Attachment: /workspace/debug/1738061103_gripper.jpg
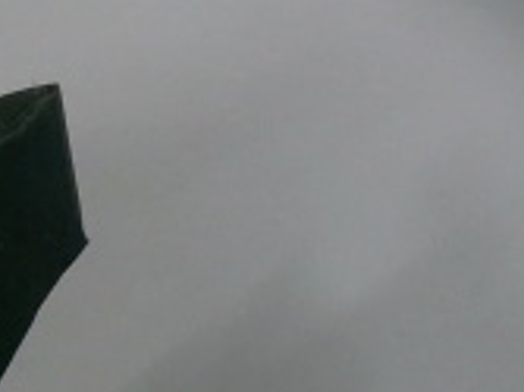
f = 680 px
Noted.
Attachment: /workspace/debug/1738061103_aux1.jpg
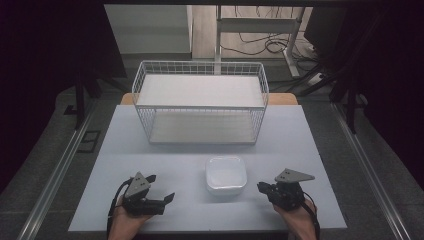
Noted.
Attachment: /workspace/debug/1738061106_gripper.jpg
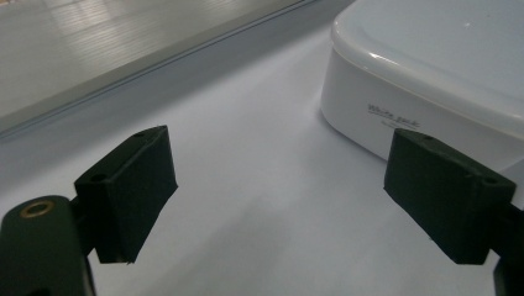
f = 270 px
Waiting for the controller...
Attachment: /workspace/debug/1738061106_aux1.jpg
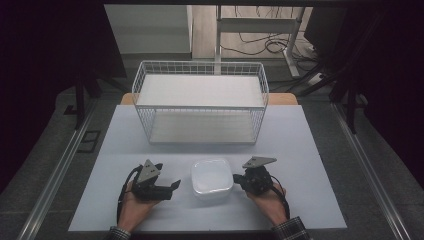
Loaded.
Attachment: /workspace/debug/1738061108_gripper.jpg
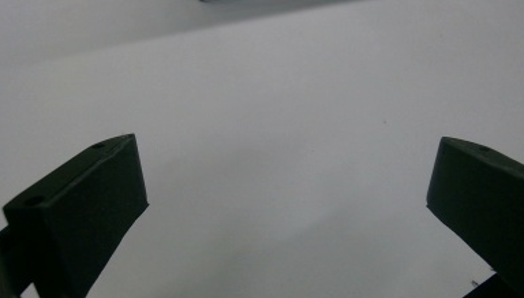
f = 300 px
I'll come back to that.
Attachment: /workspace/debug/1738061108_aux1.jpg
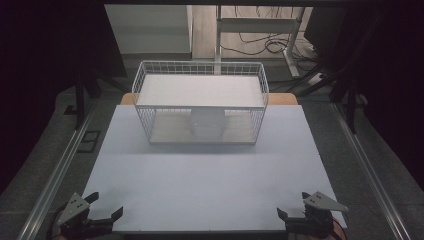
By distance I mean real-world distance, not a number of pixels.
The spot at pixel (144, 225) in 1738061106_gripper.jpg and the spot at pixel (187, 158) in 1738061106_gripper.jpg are 8.5 cm apart.
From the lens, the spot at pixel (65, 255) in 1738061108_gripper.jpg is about 6.1 cm away.
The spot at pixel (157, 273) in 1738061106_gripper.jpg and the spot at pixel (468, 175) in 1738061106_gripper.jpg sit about 12.8 cm from each other.
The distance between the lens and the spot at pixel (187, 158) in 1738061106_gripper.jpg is 16.4 cm.
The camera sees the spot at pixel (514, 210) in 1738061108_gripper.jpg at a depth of 6.6 cm.
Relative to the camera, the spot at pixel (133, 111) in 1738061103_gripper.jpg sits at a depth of 17.2 cm.
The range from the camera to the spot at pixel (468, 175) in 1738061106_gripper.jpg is 7.0 cm.
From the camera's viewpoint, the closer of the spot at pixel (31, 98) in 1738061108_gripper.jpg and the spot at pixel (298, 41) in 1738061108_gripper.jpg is the spot at pixel (31, 98) in 1738061108_gripper.jpg.
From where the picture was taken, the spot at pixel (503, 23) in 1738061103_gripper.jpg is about 19.2 cm away.
